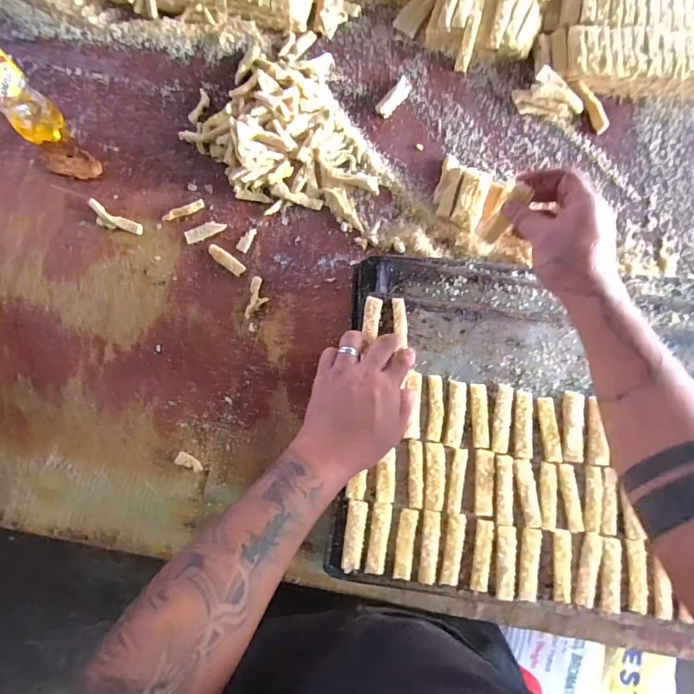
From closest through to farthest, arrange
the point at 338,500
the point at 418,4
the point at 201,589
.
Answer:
the point at 201,589 < the point at 338,500 < the point at 418,4

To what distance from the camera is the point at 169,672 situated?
0.895 ft

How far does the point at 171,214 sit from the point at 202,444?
30.9 centimetres

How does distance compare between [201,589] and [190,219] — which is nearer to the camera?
[201,589]

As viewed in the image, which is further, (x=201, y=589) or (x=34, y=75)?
(x=34, y=75)

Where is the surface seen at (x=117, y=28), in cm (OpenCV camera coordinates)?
(-33.8, -46.9, 64.6)

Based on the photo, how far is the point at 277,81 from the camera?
1.934 ft

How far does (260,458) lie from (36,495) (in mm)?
275

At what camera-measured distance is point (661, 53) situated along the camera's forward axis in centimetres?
58.0

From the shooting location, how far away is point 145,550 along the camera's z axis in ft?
1.746

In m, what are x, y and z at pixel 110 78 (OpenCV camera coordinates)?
(-0.344, -0.390, 0.637)

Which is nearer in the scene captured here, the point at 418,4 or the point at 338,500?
the point at 338,500

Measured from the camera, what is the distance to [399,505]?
1.618 feet

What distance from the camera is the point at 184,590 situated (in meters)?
0.306

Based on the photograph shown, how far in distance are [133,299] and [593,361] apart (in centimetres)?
54.3

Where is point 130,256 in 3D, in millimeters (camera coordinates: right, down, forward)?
(-290, -121, 587)

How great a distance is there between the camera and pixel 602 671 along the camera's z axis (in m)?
1.137

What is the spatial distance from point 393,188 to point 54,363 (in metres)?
0.501

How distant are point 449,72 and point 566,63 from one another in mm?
157

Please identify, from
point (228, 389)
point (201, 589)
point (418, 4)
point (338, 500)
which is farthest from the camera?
point (418, 4)

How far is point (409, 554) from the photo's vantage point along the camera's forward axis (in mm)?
479

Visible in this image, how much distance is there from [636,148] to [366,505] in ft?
1.957

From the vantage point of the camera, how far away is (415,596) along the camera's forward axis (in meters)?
0.518
